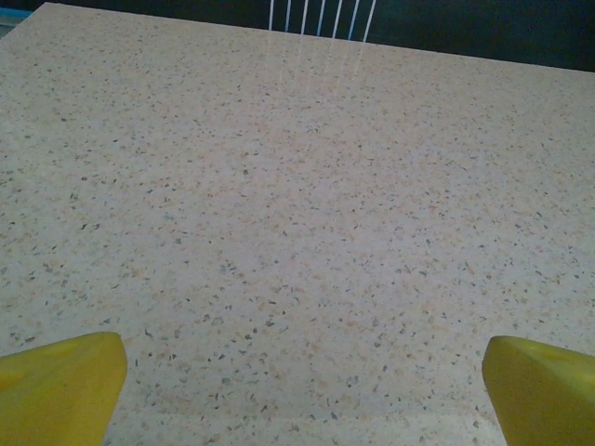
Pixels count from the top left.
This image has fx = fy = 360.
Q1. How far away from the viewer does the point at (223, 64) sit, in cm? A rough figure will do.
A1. 34 cm.

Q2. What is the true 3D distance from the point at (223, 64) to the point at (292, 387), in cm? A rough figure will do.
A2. 29 cm.

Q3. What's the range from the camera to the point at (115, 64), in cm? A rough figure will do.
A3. 31 cm.

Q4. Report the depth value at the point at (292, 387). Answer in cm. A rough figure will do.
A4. 16 cm.

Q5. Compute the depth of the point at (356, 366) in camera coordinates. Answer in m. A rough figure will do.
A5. 0.17 m.

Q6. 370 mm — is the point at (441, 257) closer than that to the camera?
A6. Yes.

